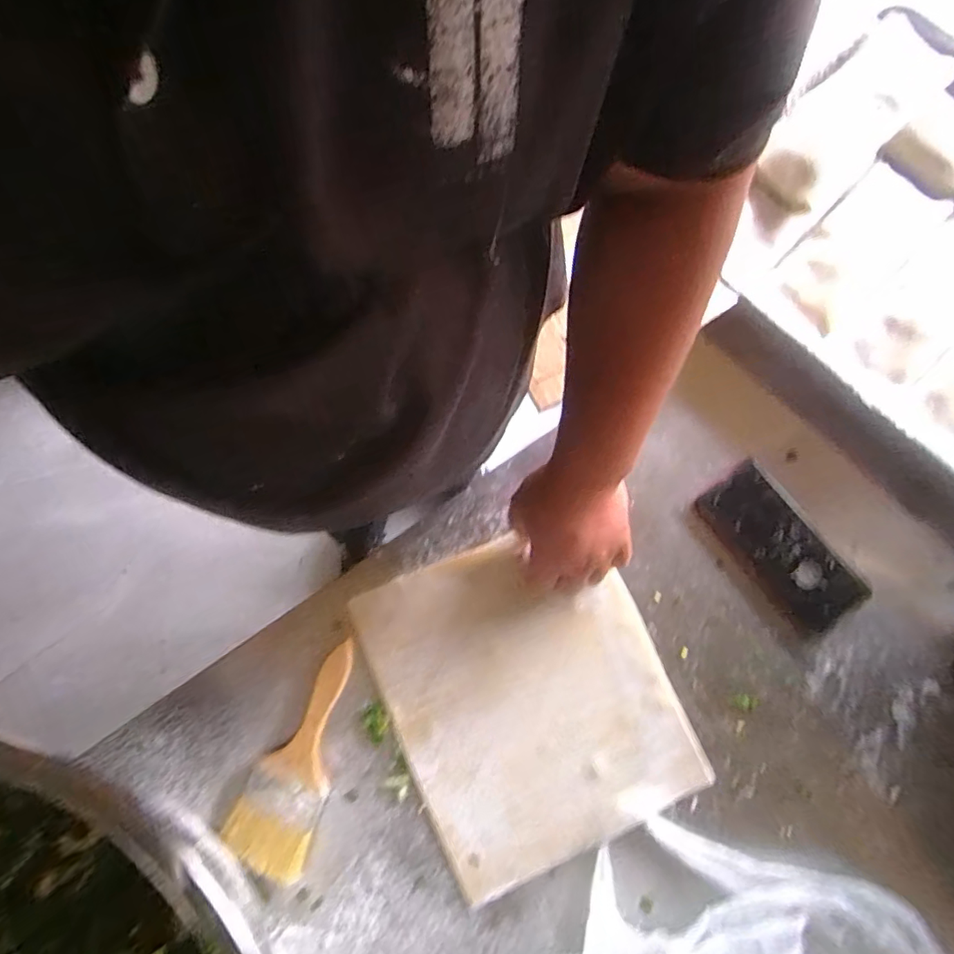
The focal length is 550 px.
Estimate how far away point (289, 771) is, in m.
0.48
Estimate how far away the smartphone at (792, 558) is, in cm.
51.1
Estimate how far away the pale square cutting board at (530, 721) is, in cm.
49.8
